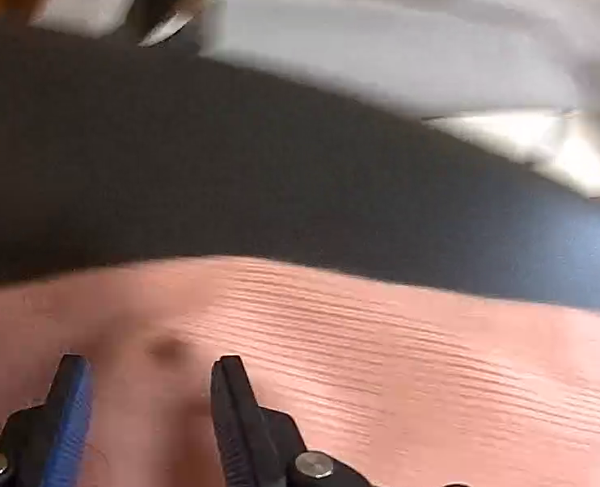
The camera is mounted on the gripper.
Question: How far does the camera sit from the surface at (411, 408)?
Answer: Approximately 15.9 cm

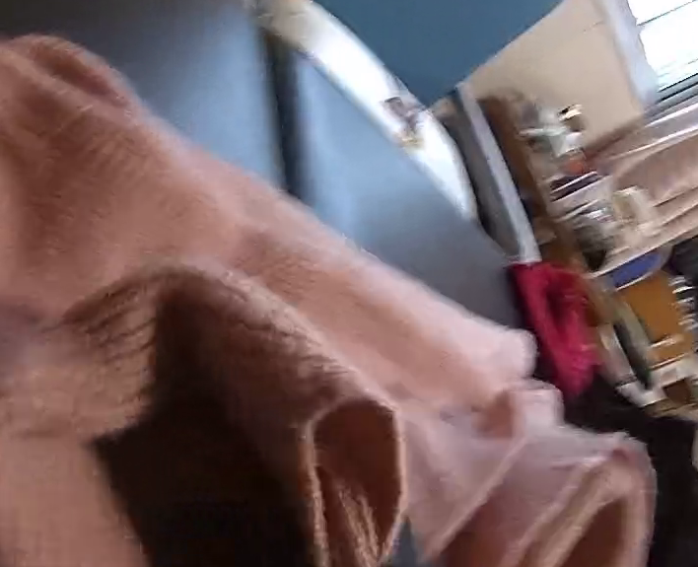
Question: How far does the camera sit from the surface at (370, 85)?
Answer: Approximately 83.2 cm

